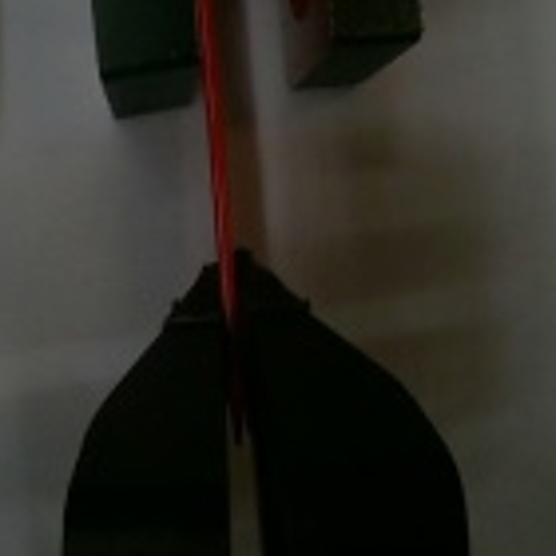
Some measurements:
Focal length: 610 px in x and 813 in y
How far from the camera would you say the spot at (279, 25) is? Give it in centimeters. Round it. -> 14 centimeters
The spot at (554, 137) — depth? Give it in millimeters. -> 155 millimeters
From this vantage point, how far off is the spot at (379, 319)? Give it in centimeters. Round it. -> 15 centimeters
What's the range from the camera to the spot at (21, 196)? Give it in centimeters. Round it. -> 13 centimeters
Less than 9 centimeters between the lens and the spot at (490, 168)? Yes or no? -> no
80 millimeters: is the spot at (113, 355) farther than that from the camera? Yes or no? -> yes
